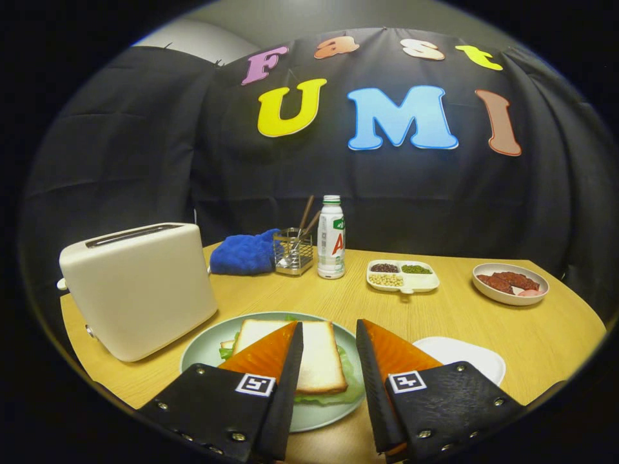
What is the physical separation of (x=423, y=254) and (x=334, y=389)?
0.59 meters

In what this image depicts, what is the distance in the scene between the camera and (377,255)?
0.62m

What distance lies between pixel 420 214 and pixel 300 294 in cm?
44.6

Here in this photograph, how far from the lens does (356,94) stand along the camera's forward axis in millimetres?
578

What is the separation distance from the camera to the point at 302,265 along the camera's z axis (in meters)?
0.50

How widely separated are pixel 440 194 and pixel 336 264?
400mm

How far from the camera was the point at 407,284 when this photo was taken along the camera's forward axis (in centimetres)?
37.7

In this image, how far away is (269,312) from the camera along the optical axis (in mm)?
281

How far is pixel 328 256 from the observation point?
453 mm

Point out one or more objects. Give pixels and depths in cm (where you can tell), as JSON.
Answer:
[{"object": "bread slice", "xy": [318, 360], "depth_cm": 15.5}, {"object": "leafy greens", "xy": [349, 380]}, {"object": "toaster", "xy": [137, 287]}, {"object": "green plate", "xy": [201, 348], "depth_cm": 19.4}]

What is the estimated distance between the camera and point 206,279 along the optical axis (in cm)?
27.8

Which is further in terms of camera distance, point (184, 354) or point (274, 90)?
point (274, 90)

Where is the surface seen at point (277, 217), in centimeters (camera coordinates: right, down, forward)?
(-11.9, -6.2, 77.9)

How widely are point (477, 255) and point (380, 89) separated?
0.73 m

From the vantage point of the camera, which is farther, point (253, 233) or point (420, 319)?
point (253, 233)

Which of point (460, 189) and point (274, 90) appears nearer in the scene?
point (460, 189)

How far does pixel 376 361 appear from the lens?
3.14 inches

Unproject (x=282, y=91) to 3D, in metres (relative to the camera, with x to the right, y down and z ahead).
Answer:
(-0.134, -0.677, 0.695)
